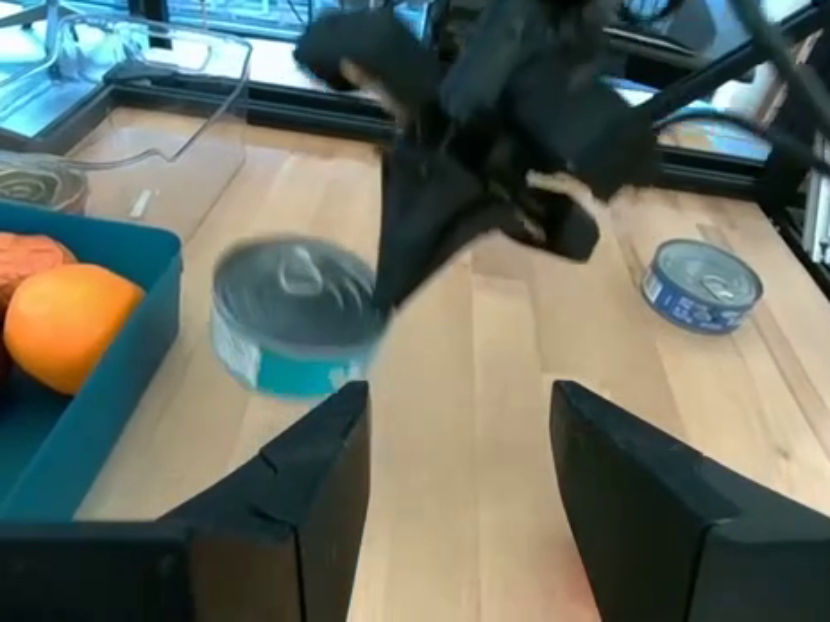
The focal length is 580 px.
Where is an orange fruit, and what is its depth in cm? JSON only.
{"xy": [76, 301], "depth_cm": 31.3}
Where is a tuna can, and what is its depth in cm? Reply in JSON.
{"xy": [703, 288], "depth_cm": 46.3}
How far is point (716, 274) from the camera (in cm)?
47.8
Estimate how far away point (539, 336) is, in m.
0.44
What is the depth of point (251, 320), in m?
0.26
